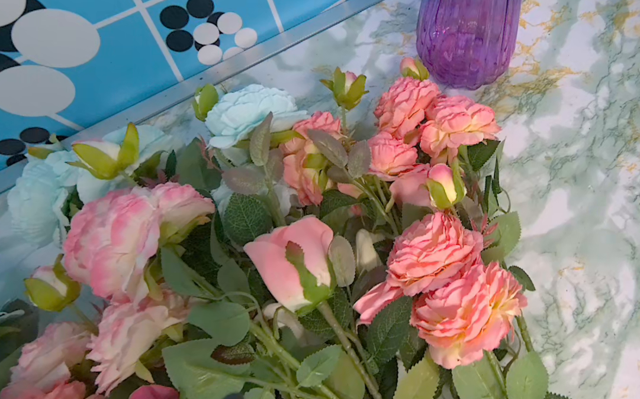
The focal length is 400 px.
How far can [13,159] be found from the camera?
50.1 cm

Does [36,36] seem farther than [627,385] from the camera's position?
Yes

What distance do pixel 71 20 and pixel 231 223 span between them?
237mm

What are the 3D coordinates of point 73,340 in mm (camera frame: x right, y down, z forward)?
(-158, 89, 332)

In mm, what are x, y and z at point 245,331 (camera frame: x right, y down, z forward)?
(-42, 78, 276)

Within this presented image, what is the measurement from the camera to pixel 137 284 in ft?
0.94

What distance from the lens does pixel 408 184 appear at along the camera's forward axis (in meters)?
0.33

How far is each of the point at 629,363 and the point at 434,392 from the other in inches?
7.10

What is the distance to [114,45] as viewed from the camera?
452mm

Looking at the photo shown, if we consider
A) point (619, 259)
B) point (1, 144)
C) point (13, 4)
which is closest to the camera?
point (619, 259)

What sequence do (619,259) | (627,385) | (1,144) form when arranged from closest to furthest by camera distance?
(627,385)
(619,259)
(1,144)

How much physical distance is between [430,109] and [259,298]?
8.18 inches

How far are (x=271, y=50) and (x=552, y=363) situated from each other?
431 mm

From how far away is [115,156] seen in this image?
35.2cm

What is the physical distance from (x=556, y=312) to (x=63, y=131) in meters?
0.52

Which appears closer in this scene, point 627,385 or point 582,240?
point 627,385

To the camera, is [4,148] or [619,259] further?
[4,148]

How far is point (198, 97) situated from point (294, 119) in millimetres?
83

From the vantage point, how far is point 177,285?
0.929 feet

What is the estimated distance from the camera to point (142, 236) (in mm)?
282

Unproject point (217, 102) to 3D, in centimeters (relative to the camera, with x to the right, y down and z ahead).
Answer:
(-7.7, -7.5, 36.1)

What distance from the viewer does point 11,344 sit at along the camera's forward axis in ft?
1.28

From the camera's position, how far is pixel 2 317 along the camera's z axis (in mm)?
383
